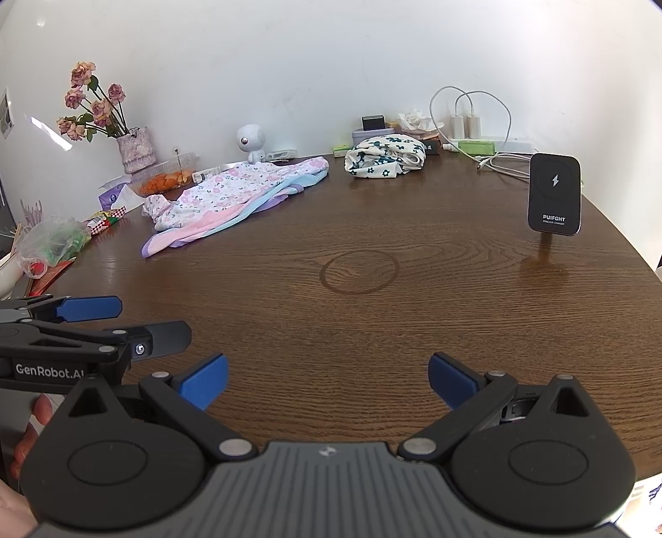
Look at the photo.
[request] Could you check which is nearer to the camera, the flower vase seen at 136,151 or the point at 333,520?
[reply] point at 333,520
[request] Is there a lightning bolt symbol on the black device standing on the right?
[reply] Yes, a white lightning bolt is printed on its front.
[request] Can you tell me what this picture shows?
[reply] A black gripper faces a dark wooden table holding folded baby-patterned fabrics, a vase of pink flowers, a small white figurine, white cables and a black upright charger, with another gripper and part of a hand at the left.
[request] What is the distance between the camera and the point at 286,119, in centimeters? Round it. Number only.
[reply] 82
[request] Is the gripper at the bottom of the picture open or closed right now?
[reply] It is open.
